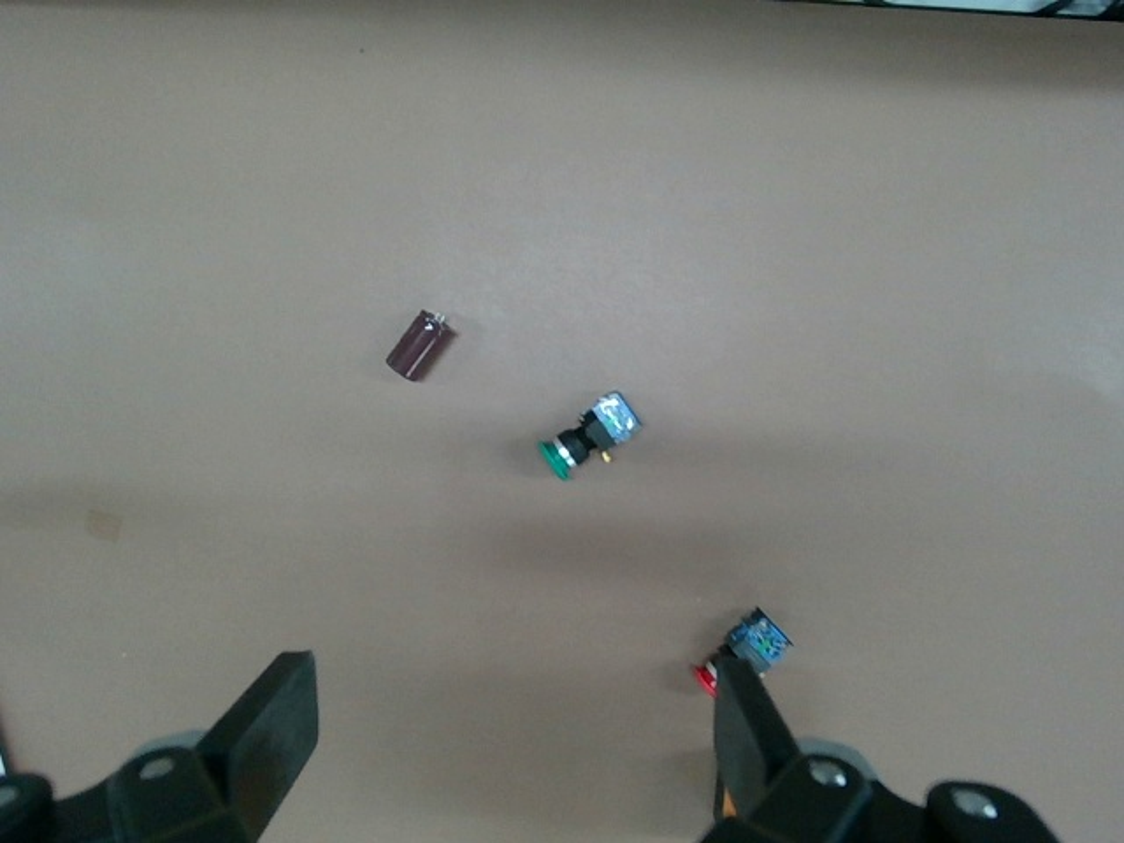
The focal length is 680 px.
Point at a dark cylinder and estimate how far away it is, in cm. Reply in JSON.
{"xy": [420, 343], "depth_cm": 52.9}
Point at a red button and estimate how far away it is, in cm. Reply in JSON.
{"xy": [759, 640], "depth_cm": 54.4}
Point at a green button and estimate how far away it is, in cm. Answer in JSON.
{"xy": [587, 436], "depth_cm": 53.2}
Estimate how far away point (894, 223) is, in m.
0.531
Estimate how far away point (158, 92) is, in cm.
53.6
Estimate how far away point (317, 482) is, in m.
0.569
